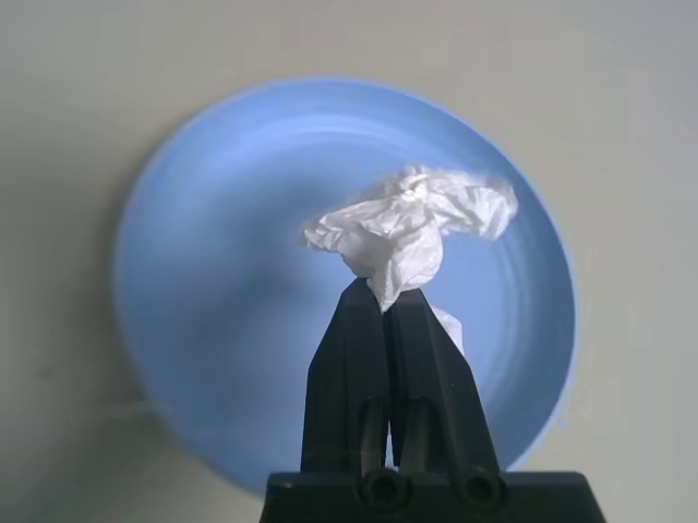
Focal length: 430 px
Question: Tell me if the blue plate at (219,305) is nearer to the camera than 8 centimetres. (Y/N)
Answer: N

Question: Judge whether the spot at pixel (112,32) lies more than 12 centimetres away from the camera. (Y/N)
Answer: Y

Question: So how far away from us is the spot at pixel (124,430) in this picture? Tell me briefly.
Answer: Roughly 16.9 centimetres.

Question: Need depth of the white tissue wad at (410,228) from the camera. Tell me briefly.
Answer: 11.8 centimetres from the camera.

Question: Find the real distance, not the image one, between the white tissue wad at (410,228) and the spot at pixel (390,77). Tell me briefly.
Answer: ~17.7 centimetres

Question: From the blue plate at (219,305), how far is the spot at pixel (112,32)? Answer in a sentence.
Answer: My estimate is 16.7 centimetres.

